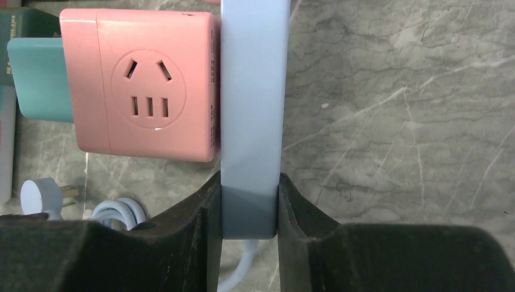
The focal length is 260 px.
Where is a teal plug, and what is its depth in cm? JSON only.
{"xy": [36, 79], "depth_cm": 12.5}
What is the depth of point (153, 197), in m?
0.22
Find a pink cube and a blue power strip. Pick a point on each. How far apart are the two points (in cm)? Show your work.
Pink cube: at (146, 85), depth ~ 10.3 cm
Blue power strip: at (252, 91), depth ~ 10.8 cm
Gap in the image plane ~ 4.2 cm
Depth gap = 10.8 - 10.3 = 0.5 cm
Distance = sqrt(gap in the image plane**2 + depth gap**2) = sqrt(4.2**2 + 0.5**2) = 4.2 cm
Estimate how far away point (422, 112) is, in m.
0.15
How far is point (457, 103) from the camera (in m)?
0.14
